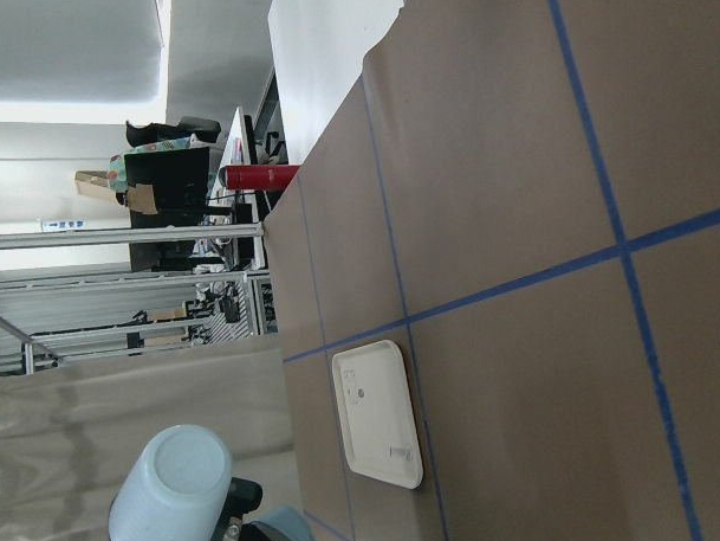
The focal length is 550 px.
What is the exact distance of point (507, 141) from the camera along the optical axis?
55.3 centimetres

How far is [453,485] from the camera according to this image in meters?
0.71

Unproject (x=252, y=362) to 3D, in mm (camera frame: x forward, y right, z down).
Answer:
(2069, -406, 348)

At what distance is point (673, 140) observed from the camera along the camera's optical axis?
0.39 m

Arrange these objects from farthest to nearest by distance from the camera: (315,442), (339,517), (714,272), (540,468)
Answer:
1. (315,442)
2. (339,517)
3. (540,468)
4. (714,272)

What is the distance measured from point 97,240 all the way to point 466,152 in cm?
112.5

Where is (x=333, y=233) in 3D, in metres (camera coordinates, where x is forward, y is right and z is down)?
(1.052, -0.050, -0.071)

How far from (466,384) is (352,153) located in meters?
0.45

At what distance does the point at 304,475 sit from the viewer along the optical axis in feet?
4.62

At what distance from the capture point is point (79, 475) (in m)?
1.82

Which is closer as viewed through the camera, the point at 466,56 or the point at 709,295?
the point at 709,295

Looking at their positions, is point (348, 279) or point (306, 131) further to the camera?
point (306, 131)

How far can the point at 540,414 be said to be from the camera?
543 millimetres

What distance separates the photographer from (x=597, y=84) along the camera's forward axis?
44.4 centimetres

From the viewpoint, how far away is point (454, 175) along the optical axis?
0.65 meters

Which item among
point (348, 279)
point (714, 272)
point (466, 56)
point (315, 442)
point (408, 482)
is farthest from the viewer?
point (315, 442)

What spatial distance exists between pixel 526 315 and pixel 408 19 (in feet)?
1.39

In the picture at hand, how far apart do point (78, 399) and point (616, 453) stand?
1.84 metres

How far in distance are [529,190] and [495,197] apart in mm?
54

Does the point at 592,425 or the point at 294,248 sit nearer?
the point at 592,425

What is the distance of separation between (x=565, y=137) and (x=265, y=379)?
5.799 feet

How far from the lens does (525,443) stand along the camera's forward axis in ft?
1.87

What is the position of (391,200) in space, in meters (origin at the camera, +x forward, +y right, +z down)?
(0.807, 0.047, -0.103)
